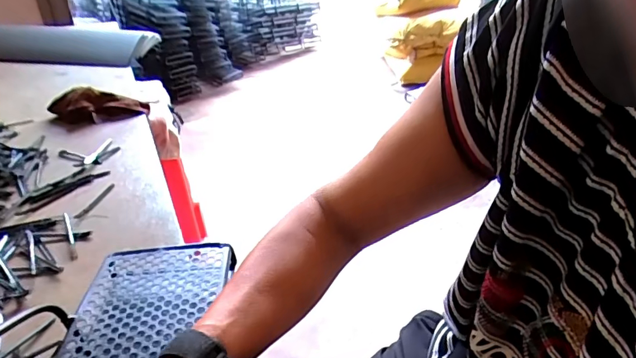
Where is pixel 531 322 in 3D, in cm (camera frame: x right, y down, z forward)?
(13.9, 9.3, 28.8)

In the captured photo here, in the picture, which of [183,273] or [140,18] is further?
[140,18]

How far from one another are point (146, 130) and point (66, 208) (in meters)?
0.25

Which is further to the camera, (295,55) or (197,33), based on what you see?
(295,55)

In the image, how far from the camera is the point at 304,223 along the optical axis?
36.8 centimetres

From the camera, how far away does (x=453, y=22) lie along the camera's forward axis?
2435 millimetres

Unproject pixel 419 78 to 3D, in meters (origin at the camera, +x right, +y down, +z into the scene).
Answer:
(0.585, -0.579, 2.533)

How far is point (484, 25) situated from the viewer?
26.8 cm

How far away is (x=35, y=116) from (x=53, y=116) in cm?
4.4

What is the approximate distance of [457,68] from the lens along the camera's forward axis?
277 mm

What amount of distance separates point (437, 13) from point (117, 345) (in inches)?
95.81

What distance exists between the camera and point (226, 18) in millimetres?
1973

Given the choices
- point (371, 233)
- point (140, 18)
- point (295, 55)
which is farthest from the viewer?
point (295, 55)

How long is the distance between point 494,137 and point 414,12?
2.33 meters

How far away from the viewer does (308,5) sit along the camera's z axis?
7.948 ft

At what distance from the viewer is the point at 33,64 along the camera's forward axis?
1018mm

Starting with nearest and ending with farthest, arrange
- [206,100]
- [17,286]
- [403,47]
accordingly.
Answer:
[17,286], [206,100], [403,47]

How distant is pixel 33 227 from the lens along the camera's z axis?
62.7 cm

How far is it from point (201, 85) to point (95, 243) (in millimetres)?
1428

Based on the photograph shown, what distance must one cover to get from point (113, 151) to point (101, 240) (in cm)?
23.0

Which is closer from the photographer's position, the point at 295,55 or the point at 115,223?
the point at 115,223

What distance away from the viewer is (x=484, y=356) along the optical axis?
0.31 m

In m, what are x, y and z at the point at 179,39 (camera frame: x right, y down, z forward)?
(-0.544, -0.548, 1.737)
